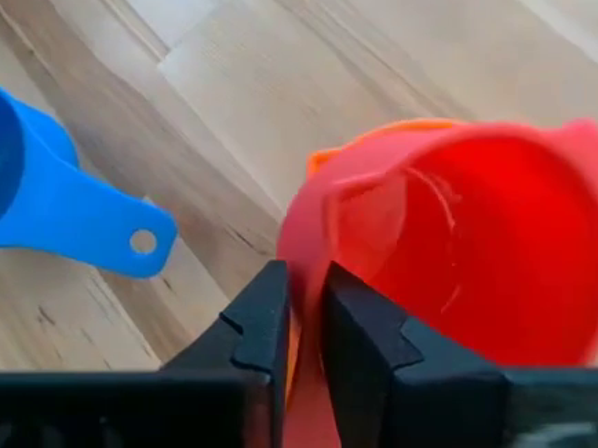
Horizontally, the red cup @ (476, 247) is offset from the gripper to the right.
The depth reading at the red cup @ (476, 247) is 14.3 centimeters.
